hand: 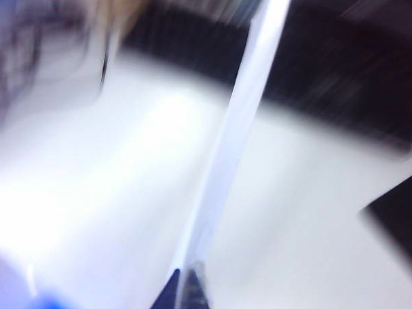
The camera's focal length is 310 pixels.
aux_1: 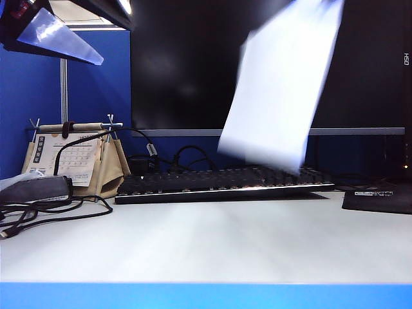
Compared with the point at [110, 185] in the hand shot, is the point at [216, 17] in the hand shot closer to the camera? Nope
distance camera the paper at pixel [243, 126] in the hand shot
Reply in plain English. The paper at pixel [243, 126] in the hand shot sits about 411mm away.
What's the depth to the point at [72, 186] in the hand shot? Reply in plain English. 390mm, roughly.
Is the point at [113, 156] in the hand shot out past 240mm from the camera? Yep
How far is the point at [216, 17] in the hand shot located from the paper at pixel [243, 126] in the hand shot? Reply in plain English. Roughly 170mm in a straight line.
